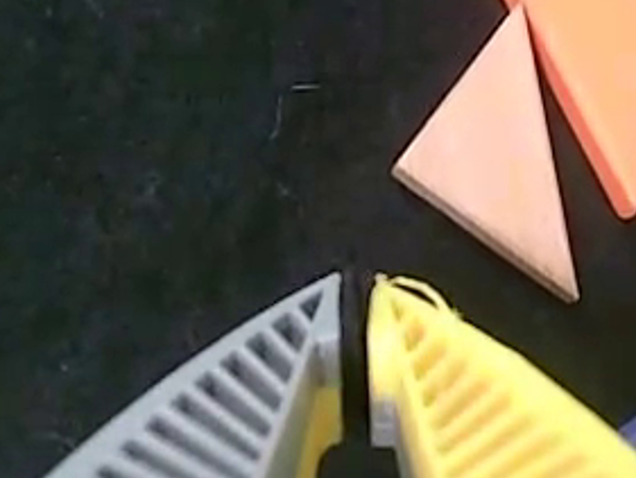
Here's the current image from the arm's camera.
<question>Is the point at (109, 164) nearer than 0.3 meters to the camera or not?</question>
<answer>yes</answer>
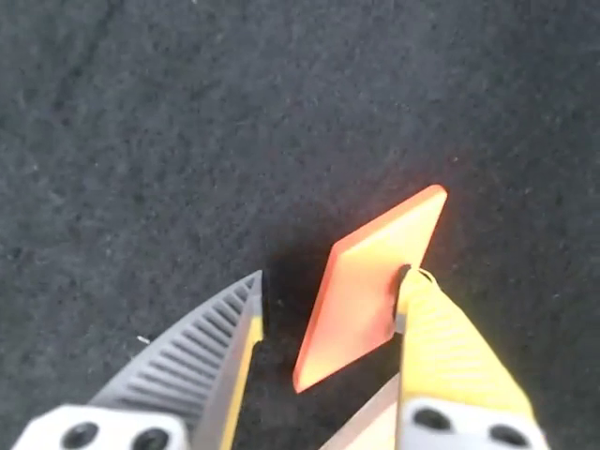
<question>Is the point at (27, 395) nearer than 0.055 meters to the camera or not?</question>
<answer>no</answer>
